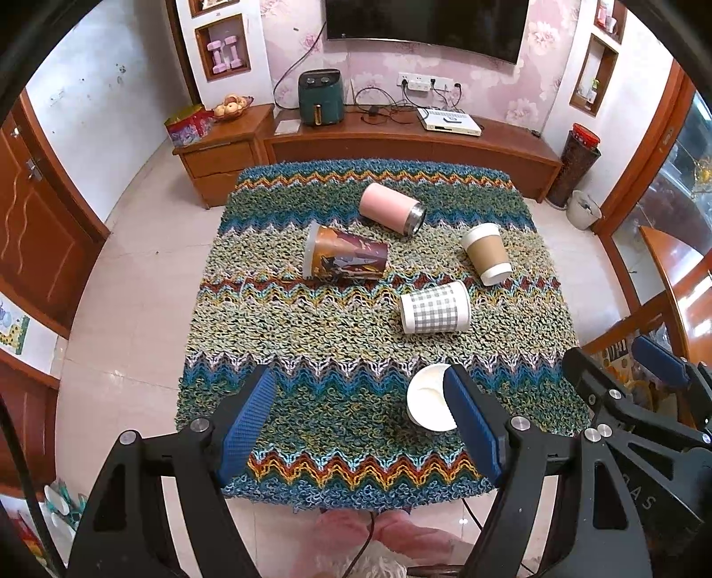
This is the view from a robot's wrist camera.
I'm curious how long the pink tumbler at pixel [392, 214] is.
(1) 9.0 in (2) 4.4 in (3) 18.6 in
2
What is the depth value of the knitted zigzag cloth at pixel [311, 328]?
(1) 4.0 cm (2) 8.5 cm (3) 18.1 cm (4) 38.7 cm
4
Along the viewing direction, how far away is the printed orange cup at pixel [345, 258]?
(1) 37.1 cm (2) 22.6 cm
1
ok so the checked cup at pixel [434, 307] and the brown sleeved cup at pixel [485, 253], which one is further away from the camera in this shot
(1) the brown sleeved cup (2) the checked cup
1
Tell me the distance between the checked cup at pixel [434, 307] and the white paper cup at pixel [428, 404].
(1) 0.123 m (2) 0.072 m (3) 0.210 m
1
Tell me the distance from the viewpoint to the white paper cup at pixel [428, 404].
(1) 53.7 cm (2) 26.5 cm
2
